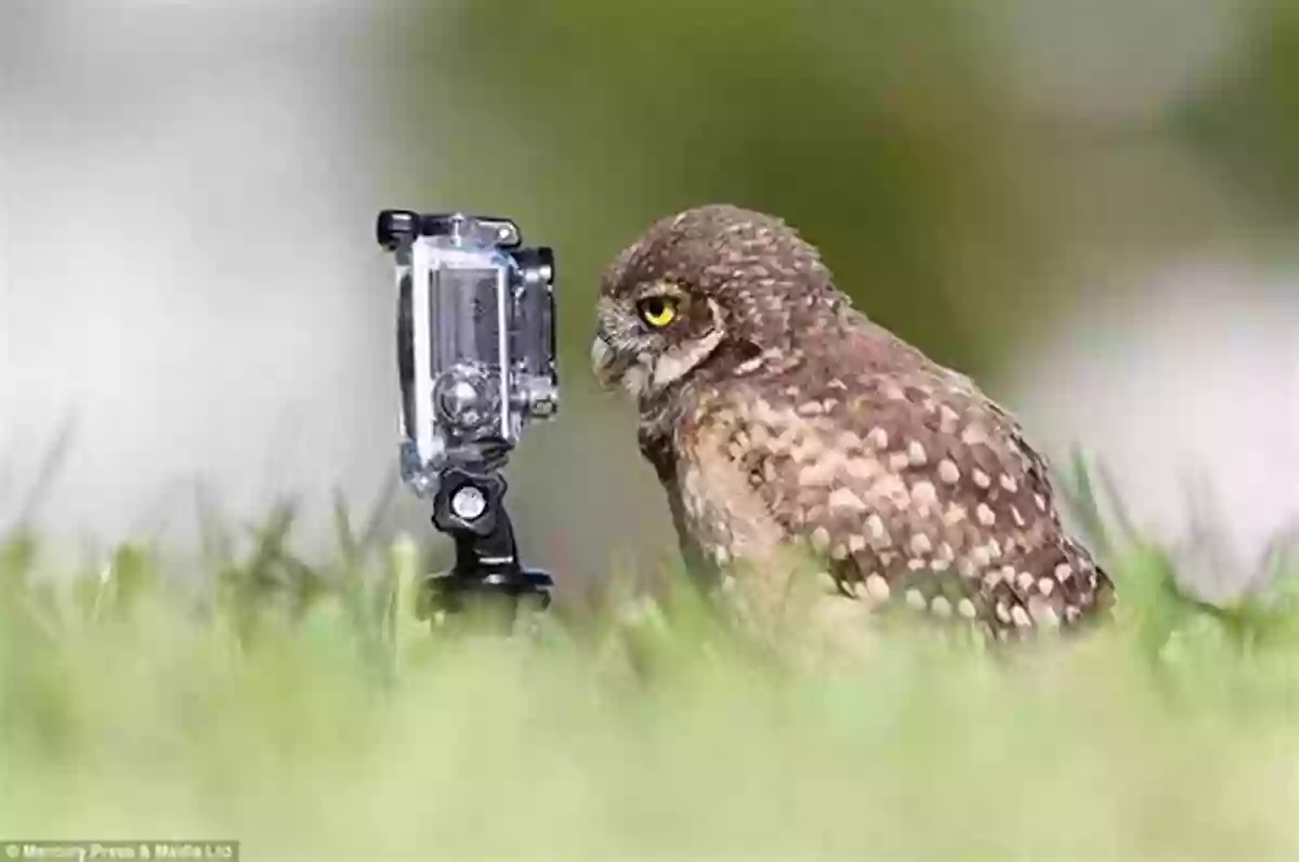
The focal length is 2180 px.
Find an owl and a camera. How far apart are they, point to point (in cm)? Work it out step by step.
Owl: pixel (829, 439), depth ≈ 58.5 cm
Camera: pixel (469, 339), depth ≈ 59.2 cm
Offset across the image ≈ 10.1 cm
Depth offset = 59.2 − 58.5 = 0.7 cm
Total distance = √(offset across the image² + depth offset²) = √(10.1² + 0.7²) = 10.1 cm
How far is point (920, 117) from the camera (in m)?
0.634
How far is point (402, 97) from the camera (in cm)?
62.8
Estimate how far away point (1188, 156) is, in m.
0.634
